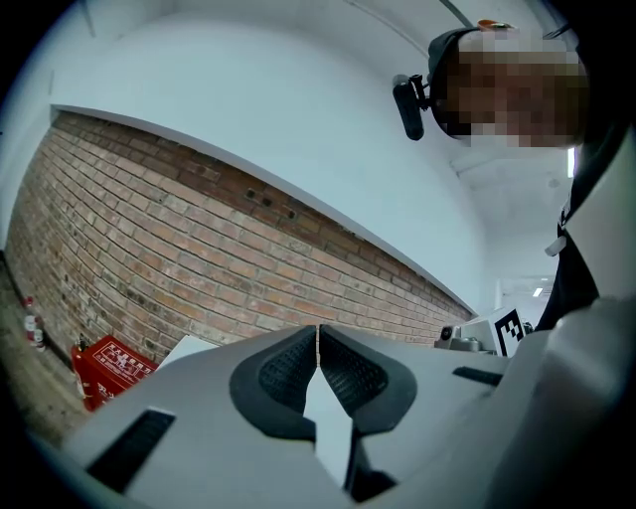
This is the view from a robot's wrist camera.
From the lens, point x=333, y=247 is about 750 millimetres away.
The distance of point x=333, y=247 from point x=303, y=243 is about 157 millimetres.
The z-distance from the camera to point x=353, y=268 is 793 millimetres.
